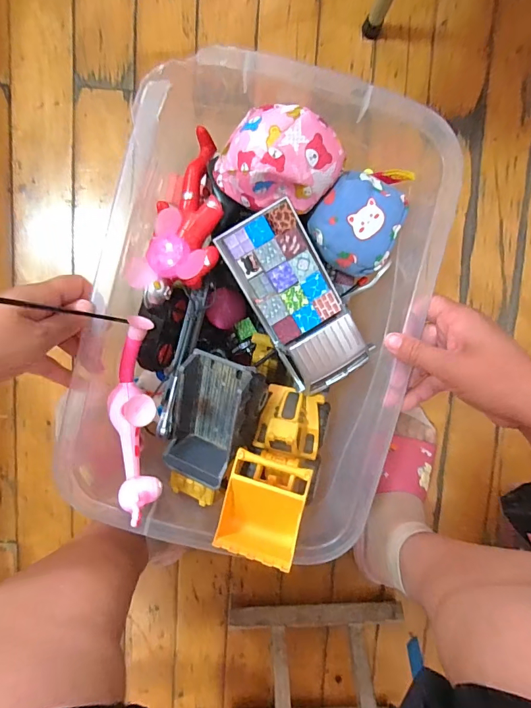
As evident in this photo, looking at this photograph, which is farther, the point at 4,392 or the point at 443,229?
the point at 4,392

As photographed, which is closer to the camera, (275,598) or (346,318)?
(346,318)

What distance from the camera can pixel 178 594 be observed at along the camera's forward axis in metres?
0.59

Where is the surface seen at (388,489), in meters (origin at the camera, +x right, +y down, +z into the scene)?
(0.150, 0.166, 0.493)

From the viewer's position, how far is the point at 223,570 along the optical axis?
587mm

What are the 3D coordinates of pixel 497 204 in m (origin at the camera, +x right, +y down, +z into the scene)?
(0.320, -0.207, 0.555)

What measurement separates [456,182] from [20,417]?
1.896 feet

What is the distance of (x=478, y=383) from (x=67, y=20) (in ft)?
2.05

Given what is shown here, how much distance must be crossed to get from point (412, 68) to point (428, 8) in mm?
74

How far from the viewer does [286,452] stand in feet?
1.28

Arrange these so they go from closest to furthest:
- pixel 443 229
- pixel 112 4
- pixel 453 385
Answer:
pixel 453 385 < pixel 443 229 < pixel 112 4

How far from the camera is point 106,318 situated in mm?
327

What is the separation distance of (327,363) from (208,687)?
57.8 cm

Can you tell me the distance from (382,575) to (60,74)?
0.73m

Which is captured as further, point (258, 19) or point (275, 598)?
point (275, 598)

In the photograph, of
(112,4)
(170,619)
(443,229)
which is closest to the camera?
(443,229)

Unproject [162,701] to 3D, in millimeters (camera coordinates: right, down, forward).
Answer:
(-156, 525, 610)

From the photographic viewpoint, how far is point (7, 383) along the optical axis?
52.9cm

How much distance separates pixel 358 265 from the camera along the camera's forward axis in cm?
37.8

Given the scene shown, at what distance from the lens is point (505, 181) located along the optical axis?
557 mm

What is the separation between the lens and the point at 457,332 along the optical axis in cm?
29.8

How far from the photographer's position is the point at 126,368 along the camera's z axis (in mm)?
364

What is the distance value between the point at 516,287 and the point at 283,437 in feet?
1.42
